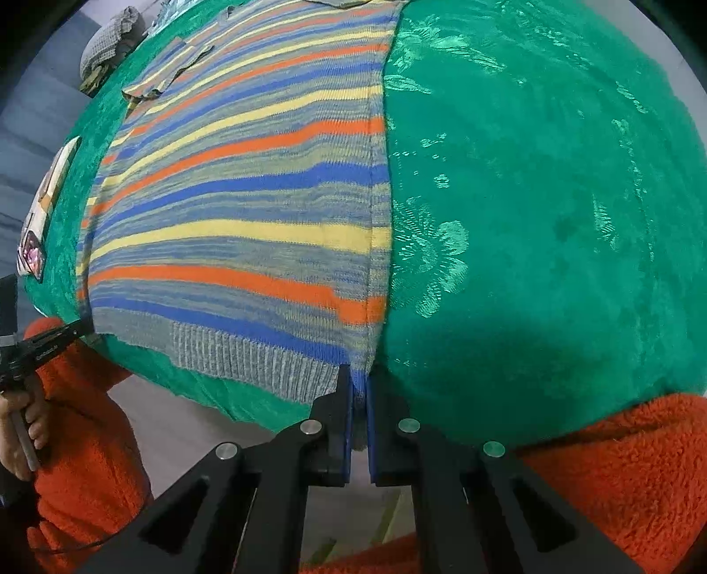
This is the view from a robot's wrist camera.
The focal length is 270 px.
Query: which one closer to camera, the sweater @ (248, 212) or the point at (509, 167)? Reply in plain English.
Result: For the sweater @ (248, 212) versus the point at (509, 167), closer to the camera is the point at (509, 167).
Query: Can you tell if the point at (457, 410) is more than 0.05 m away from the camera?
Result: Yes.
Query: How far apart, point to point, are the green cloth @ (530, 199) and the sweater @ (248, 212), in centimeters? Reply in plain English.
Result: Going straight from the green cloth @ (530, 199) to the sweater @ (248, 212) covers 14.3 cm.
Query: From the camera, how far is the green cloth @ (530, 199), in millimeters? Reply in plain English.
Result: In camera coordinates, the green cloth @ (530, 199) has a depth of 103 mm.
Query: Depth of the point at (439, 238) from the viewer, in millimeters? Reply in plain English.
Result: Looking through the camera, the point at (439, 238) is about 112 mm away.
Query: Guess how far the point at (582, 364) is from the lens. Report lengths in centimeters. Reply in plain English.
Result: The point at (582, 364) sits 9.5 cm from the camera.
